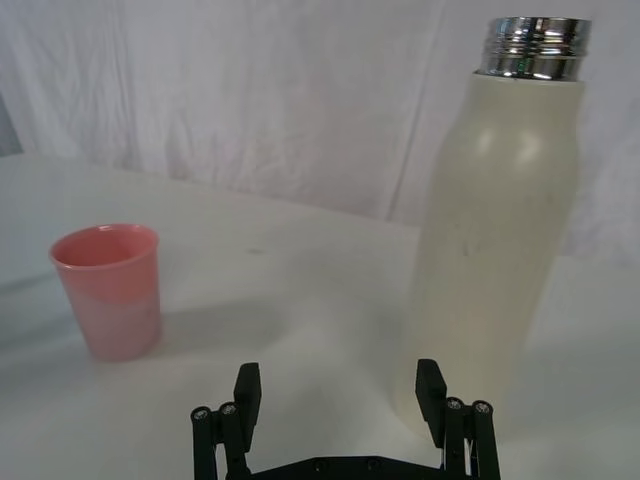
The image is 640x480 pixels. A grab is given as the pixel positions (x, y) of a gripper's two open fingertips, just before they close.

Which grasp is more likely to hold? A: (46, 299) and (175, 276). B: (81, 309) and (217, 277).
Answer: A

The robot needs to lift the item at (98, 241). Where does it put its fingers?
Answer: [[41, 296], [177, 266]]

